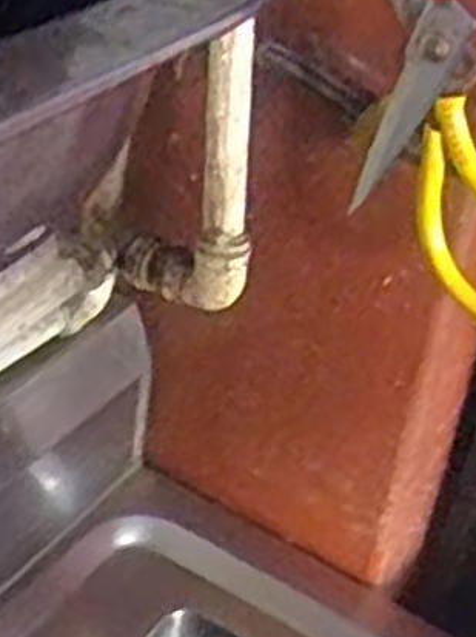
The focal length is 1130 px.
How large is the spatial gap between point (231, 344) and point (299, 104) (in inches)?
6.44

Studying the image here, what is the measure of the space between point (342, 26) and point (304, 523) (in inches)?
12.55

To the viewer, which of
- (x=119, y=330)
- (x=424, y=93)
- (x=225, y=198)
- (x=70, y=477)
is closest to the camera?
(x=424, y=93)

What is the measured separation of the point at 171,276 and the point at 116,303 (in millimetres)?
96

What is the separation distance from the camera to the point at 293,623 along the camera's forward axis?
0.664 metres

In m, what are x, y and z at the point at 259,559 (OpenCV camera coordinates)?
(0.013, 0.147, 0.694)

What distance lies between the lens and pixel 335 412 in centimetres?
64.4

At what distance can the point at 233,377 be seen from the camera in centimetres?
67.2

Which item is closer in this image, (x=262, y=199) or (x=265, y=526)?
(x=262, y=199)

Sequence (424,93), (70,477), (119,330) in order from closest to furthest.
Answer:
1. (424,93)
2. (119,330)
3. (70,477)

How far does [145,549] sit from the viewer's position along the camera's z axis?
0.687m

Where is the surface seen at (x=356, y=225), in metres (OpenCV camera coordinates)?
(0.061, -0.048, 0.586)

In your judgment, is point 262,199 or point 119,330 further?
point 119,330

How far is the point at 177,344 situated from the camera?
680mm

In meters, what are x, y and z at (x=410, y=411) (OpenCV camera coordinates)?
(0.095, 0.051, 0.624)

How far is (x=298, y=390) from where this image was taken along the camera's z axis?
64.9 centimetres

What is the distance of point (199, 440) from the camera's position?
2.335 ft

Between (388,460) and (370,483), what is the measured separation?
25 millimetres

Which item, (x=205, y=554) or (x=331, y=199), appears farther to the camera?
(x=205, y=554)

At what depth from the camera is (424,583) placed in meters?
0.772

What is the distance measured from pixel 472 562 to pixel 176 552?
0.642 feet

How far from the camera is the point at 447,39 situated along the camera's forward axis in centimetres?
44.8

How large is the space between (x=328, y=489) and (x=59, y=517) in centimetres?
18.5
